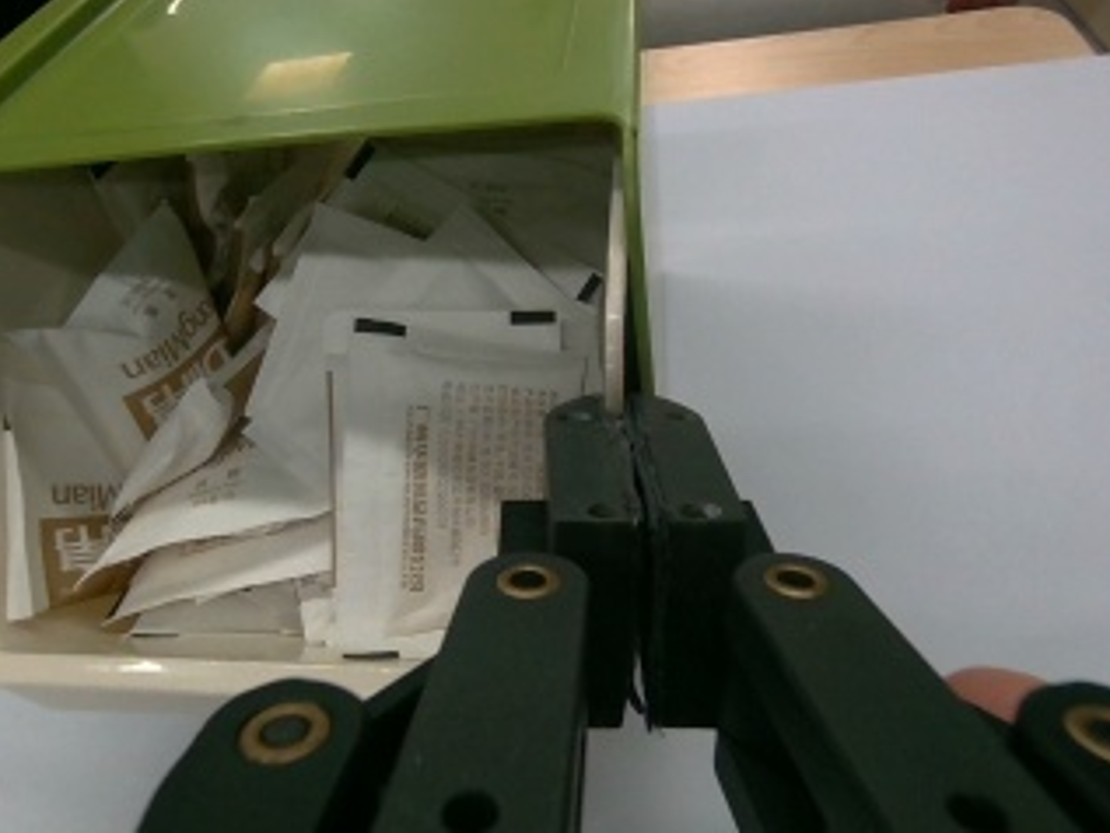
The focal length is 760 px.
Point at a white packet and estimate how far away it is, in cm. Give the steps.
Position in the image: (141, 344)
Opposite edges: (71, 398), (200, 285)
Apparent size = sqrt((200 - 71)**2 + (398 - 285)**2) = 171 px
True size ~ 3.6 cm
Distance from the camera = focal length * true size / apparent size = 760 * 3.6 / 171 = 16.0 cm
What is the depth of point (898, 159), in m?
0.30
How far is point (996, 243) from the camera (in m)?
0.26
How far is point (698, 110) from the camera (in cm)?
34.4
